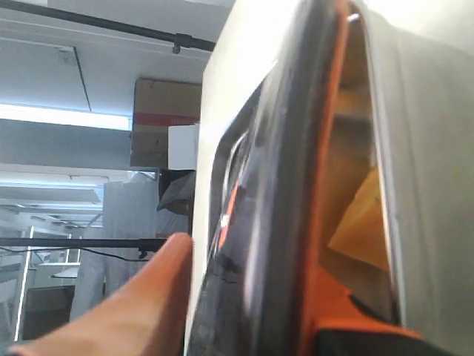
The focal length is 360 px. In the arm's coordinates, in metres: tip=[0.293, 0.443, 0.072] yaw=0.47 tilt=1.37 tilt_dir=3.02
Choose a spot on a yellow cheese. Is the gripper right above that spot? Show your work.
Yellow cheese: at (363, 222)
Going straight down, the gripper lands at: (459, 261)
Error right in the image ≈ -0.001 m
Error up in the image ≈ 0.014 m
Image right, in the arm's axes = (cos(yaw), sin(yaw)) = (cos(0.47), sin(0.47)) = (0.892, 0.453)
Image up, in the arm's axes = (-sin(yaw), cos(yaw)) = (-0.453, 0.892)
Move = error right * image right + error up * image up = -0.001 * (0.892, 0.453) + 0.014 * (-0.453, 0.892) = (-0.007, 0.012) m
Target = tip + move = (0.293, 0.443) + (-0.007, 0.012) = (0.286, 0.455) m
Length of the move = sqrt((-0.007)^2 + 0.012^2) = 0.014 m
Lined up (within 0.02 m)? 0.014 < 0.02, so yes
